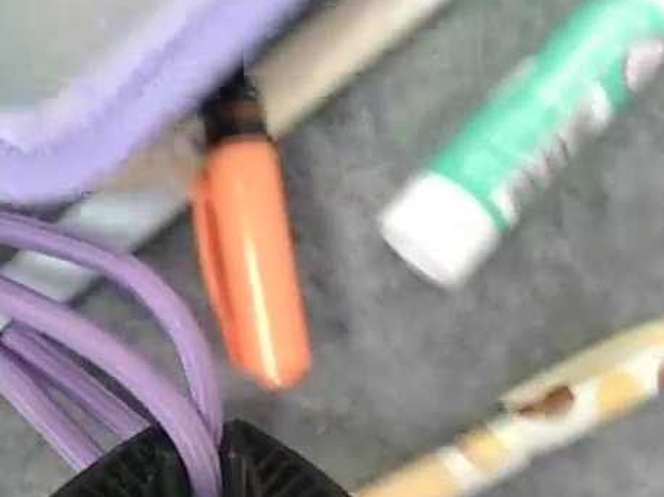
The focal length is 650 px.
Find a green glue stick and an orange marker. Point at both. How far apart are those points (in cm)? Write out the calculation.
Green glue stick: pixel (534, 128), depth ≈ 12.3 cm
Orange marker: pixel (251, 273), depth ≈ 11.1 cm
Difference in the image plane ≈ 6.0 cm
Depth difference = 12.3 − 11.1 = 1.2 cm
Straight-line distance = √(difference in the image plane² + depth difference²) = √(6.0² + 1.2²) = 6.1 cm
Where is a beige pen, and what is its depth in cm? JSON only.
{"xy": [505, 447], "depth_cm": 14.1}
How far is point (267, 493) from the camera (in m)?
0.11
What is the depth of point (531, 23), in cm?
13.8
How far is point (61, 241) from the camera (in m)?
0.12
